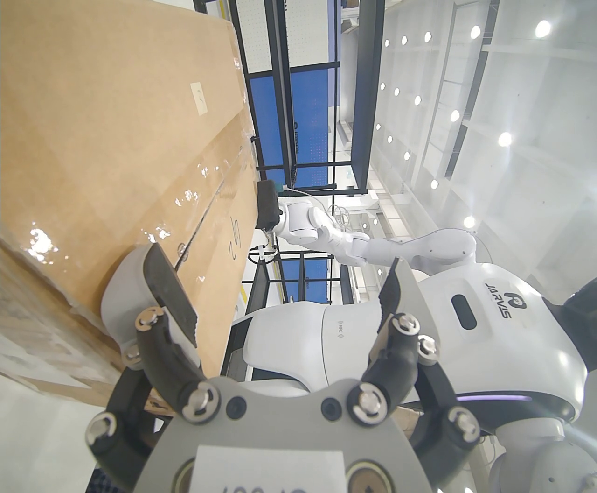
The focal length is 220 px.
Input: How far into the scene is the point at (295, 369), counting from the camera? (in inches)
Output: ~17.9 in
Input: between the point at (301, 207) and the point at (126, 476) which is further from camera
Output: the point at (301, 207)
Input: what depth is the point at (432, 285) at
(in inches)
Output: ~17.5 in
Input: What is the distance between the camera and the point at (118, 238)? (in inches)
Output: ~3.5 in
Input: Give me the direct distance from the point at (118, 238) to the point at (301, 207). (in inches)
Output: ~17.8 in
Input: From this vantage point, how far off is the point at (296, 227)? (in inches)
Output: ~20.0 in
